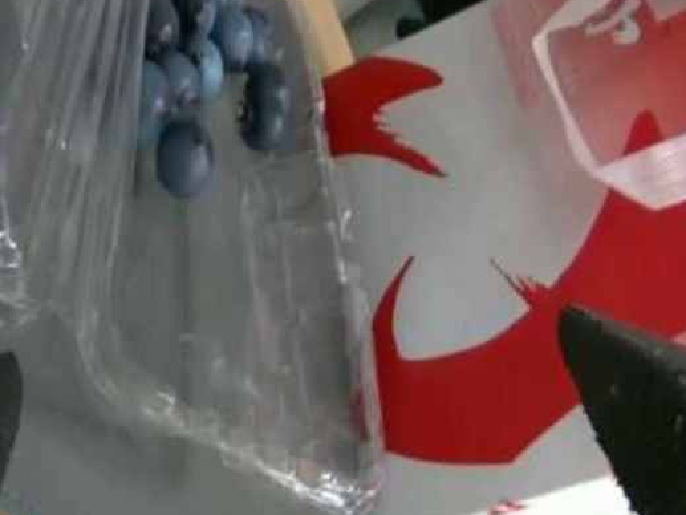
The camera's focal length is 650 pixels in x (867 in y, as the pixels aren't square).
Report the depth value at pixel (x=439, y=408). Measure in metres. 0.390 metres, roughly.
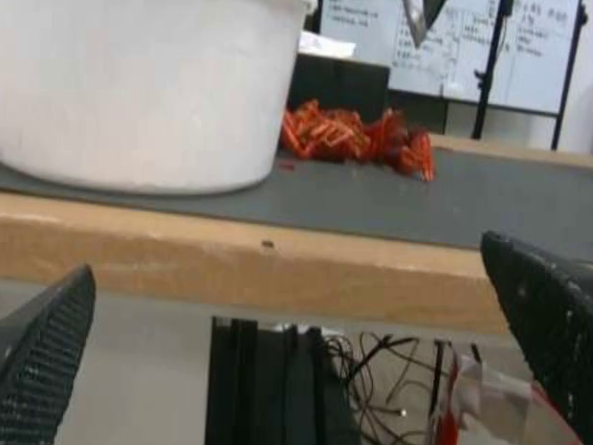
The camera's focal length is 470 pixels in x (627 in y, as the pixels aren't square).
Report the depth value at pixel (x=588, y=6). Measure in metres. 2.810 metres, roughly.
